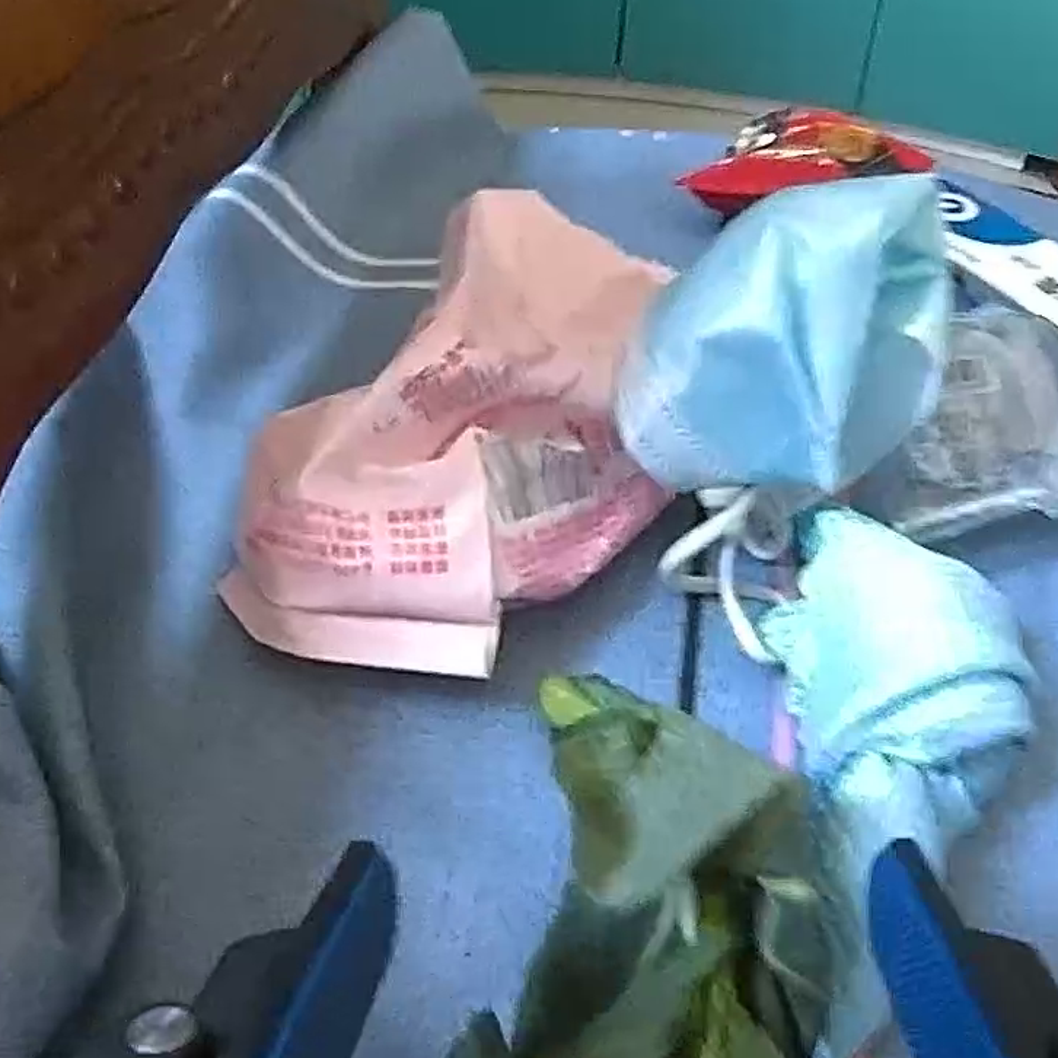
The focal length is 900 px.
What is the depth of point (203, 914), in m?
0.145
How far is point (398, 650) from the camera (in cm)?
16.5
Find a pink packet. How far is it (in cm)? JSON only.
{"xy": [440, 491], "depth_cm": 16.5}
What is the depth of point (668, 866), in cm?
11.5
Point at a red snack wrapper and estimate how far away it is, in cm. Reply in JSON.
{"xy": [796, 143], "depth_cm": 27.8}
